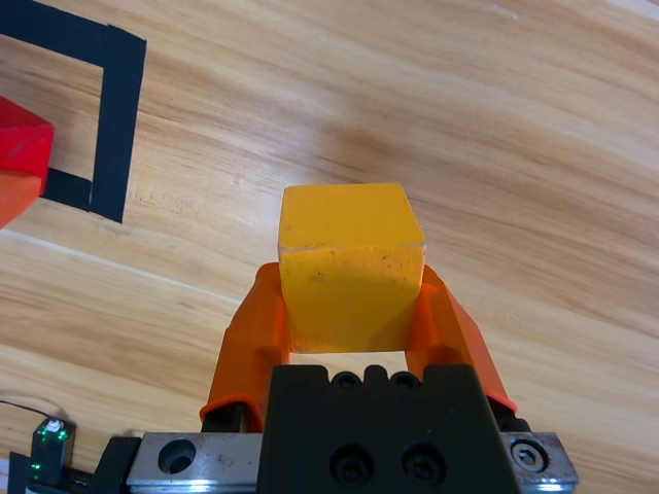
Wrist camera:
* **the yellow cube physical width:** 4 cm
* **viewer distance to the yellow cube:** 11 cm
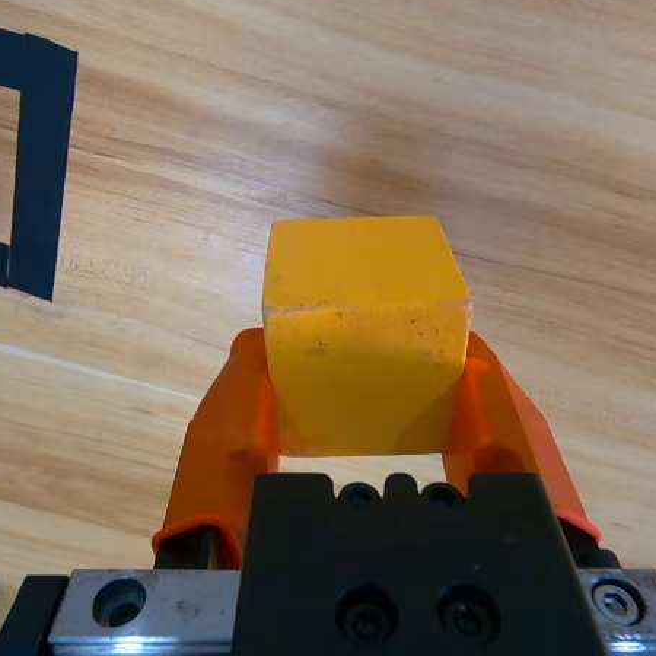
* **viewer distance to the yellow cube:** 11 cm
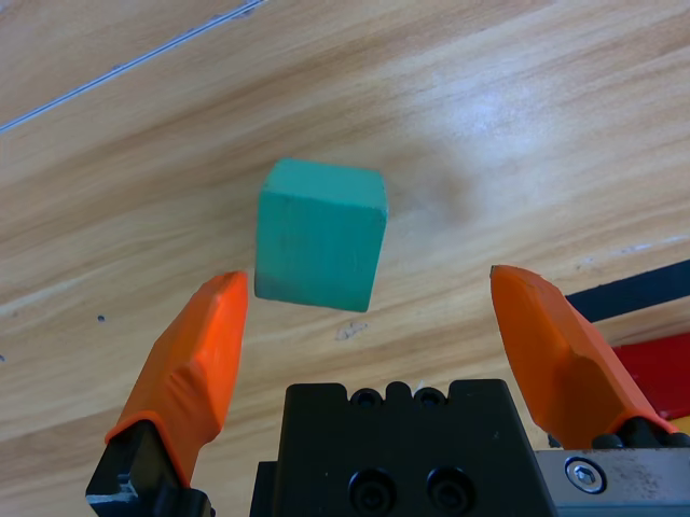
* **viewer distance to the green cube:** 13 cm
